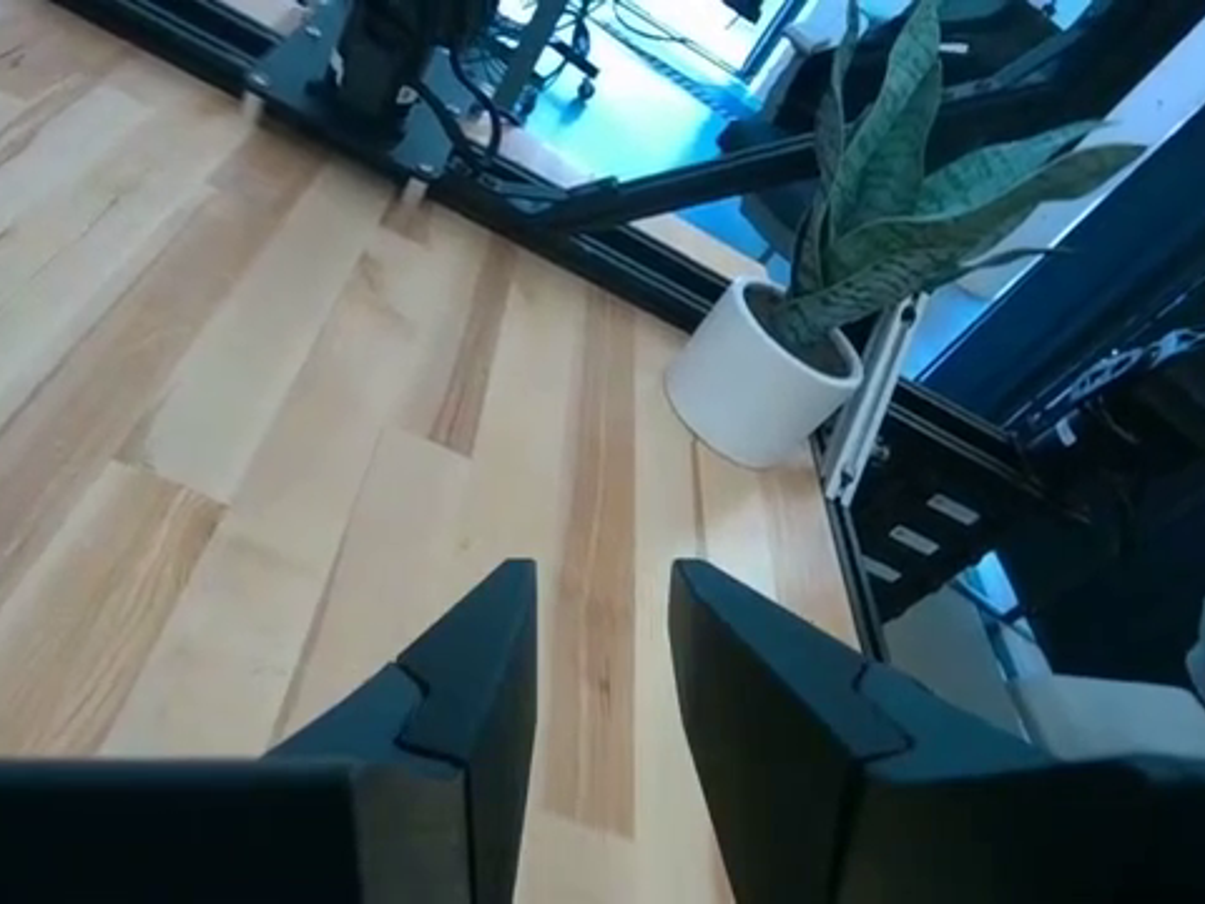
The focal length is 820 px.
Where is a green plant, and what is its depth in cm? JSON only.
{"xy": [899, 229], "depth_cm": 40.2}
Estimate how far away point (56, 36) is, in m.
0.446
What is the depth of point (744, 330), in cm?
45.8
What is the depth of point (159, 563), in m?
0.273
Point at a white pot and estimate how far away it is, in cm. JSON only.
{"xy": [756, 400], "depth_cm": 46.8}
